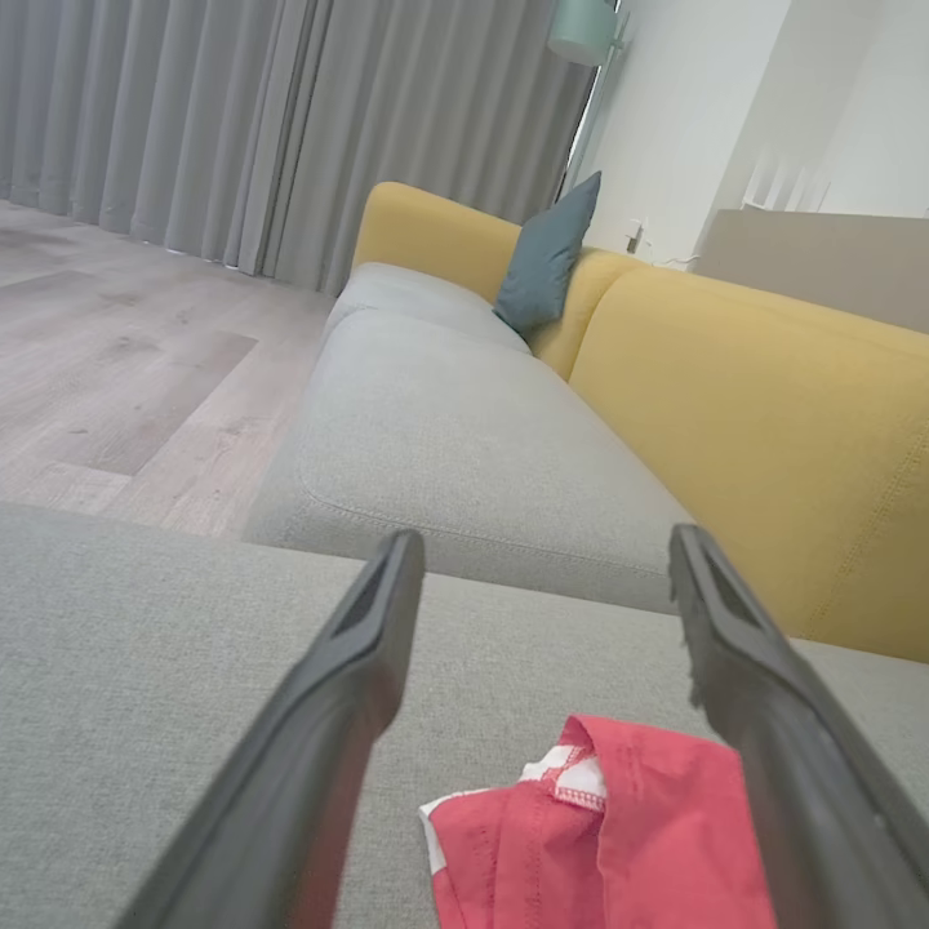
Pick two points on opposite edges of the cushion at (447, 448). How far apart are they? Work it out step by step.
Real size ≈ 51.6 cm
Endpoints: (296, 423), (661, 485)
Size in pixels = √((661 − 296)² + (485 − 423)²) = 370 px
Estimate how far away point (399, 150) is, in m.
3.26
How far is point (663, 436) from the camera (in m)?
1.12
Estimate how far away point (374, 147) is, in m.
3.23
